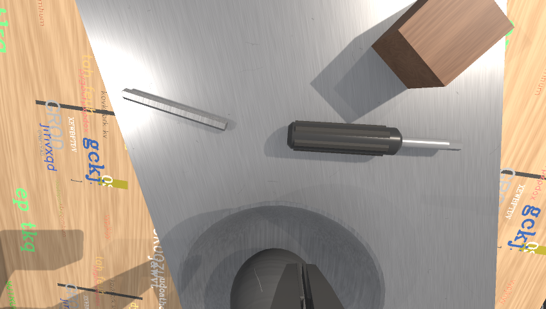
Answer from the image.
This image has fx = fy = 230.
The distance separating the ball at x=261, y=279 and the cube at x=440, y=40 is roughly 0.174 meters.
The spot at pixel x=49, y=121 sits 0.190 meters from the camera.
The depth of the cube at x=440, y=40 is 0.122 meters.
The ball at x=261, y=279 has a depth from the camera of 0.152 meters.
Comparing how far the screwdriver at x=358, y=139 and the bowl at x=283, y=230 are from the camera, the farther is the bowl.
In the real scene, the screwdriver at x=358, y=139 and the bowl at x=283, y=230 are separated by 0.098 meters, point to point.
